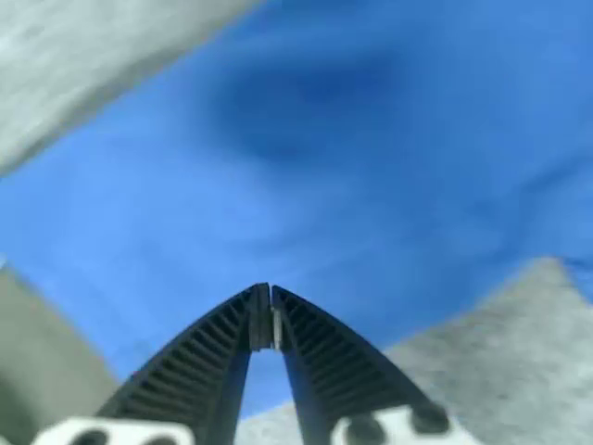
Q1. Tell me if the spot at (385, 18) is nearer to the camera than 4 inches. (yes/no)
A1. No.

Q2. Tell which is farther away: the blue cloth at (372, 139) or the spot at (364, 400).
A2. blue cloth at (372, 139)

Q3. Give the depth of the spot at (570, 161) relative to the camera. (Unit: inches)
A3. 6.1

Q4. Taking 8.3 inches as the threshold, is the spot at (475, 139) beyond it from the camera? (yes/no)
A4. No.

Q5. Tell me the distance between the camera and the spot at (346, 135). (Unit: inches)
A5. 6.1

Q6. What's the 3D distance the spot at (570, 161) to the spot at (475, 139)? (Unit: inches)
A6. 1.4

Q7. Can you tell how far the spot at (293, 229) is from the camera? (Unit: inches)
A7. 6.7

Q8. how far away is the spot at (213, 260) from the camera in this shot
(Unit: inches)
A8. 6.9

